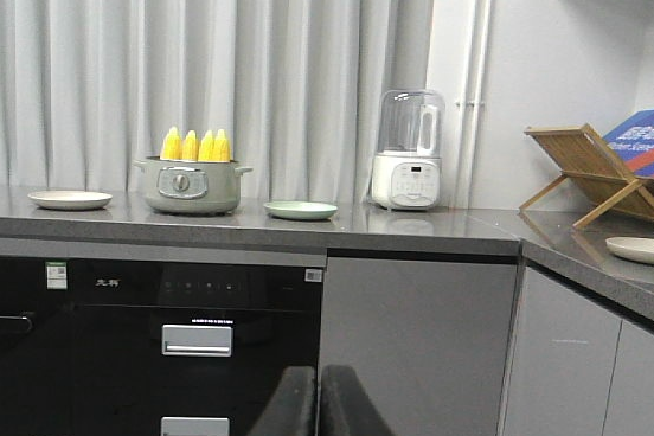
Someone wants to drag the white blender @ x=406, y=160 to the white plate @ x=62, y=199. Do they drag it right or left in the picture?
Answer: left
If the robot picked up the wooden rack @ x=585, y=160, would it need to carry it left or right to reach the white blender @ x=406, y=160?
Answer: left
